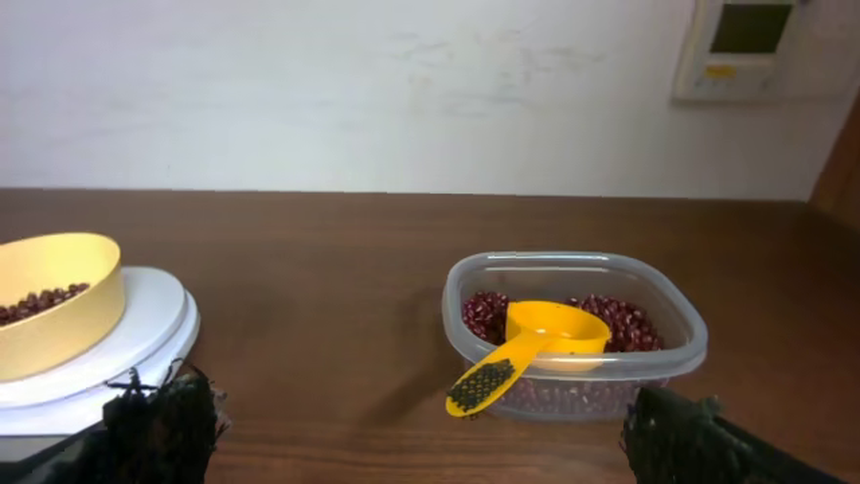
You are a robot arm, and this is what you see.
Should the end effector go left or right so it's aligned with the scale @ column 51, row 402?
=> Left.
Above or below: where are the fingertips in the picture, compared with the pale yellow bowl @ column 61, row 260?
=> Below.
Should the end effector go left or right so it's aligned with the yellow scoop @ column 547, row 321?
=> Right.
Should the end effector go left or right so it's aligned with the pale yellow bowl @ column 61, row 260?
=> Left.
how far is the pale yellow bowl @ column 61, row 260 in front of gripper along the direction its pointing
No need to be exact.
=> 23 cm.
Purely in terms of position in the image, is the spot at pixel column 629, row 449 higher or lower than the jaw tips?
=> Lower.
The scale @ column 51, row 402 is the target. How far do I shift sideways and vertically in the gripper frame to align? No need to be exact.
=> Left: 24 cm, then down: 13 cm.
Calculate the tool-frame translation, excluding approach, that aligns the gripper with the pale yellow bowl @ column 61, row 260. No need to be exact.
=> Left: 29 cm, then down: 8 cm.
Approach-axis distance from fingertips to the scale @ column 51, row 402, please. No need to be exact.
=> 13 cm.
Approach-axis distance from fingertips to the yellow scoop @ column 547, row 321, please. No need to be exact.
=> 18 cm.
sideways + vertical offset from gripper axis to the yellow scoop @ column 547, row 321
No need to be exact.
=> Right: 8 cm, then down: 10 cm.
